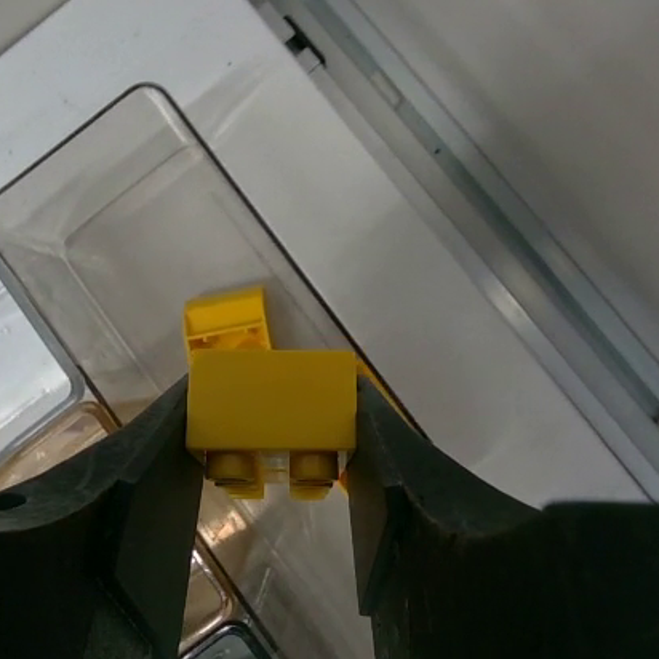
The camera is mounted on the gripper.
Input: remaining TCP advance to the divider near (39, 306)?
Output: 5.3 centimeters forward.
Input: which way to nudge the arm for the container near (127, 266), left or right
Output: Confirmed: left.
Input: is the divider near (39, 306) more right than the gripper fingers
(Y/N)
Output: N
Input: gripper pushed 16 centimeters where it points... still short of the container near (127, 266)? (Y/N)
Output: N
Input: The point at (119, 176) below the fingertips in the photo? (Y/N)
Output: N.
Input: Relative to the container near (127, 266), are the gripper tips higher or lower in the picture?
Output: In the picture, the gripper tips appear lower than the container near (127, 266).
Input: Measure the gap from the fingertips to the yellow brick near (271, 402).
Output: 3.0 centimeters, roughly.
